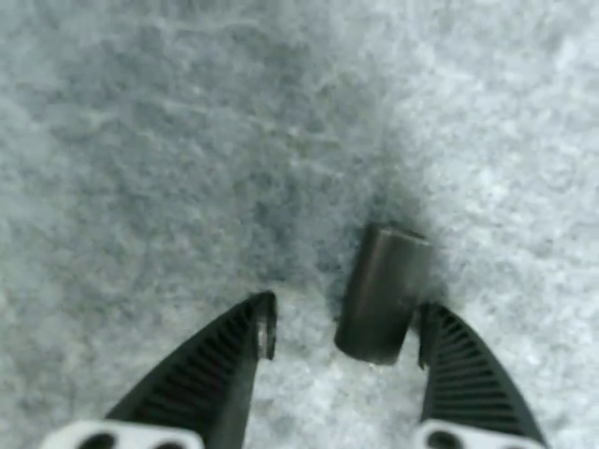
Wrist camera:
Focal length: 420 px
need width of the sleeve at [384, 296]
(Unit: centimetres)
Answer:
1.7 centimetres
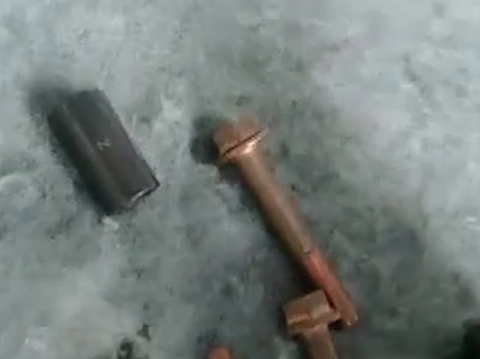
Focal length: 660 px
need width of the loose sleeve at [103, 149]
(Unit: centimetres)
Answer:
1.7 centimetres
